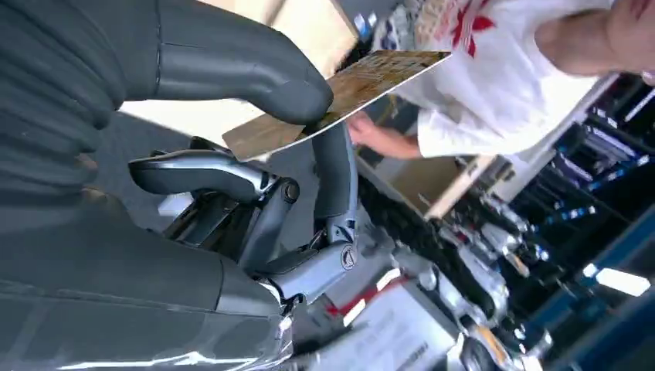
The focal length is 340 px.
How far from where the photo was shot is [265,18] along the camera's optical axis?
18.56 inches

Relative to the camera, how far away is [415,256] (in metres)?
1.824

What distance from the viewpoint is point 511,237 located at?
3750 mm

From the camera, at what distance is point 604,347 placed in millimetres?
3257

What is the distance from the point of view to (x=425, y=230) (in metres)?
1.985

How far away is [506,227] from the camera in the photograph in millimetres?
3816

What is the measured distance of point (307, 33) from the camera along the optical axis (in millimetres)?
540

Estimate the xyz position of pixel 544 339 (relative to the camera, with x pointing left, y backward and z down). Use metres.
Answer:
(-1.146, -1.749, 0.802)

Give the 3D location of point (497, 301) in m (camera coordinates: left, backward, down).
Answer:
(-0.903, -1.775, 0.604)

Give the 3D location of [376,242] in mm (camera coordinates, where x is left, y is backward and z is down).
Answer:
(-282, -1955, 316)

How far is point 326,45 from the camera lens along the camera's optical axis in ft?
1.930

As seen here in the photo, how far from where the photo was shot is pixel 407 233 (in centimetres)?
197.6
